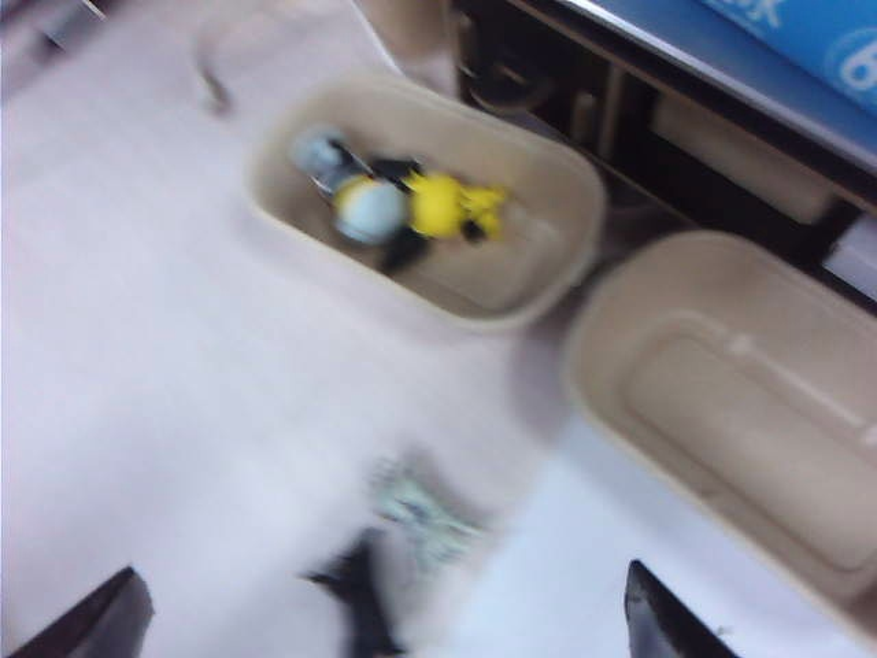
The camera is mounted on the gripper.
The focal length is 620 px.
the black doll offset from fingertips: left by 3.2 centimeters, down by 16.4 centimeters, forward by 11.2 centimeters
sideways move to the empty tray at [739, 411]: right by 14.4 centimeters
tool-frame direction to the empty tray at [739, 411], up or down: down
